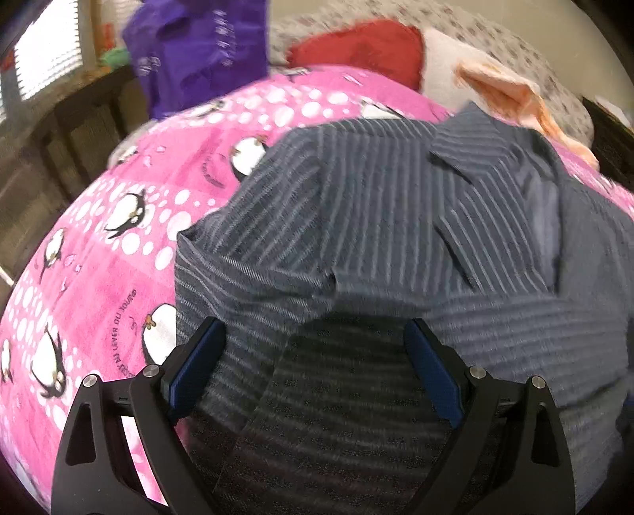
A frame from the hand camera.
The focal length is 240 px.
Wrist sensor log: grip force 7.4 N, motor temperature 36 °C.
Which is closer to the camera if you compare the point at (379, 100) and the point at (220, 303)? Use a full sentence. Depth-wise, of the point at (379, 100) and the point at (220, 303), the nearer is the point at (220, 303).
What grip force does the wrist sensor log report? 7.4 N
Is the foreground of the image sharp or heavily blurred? Reasonably sharp
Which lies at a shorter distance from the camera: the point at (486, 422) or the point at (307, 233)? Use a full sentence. Of the point at (486, 422) and the point at (307, 233), the shallower in depth is the point at (486, 422).
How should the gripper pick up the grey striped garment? Pinch a raised fold of the fabric gently and lift it slowly to avoid dragging the cloth beneath.
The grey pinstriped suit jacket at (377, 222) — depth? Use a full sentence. From the lens, the grey pinstriped suit jacket at (377, 222) is about 0.116 meters away.
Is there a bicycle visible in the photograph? No, there is not.
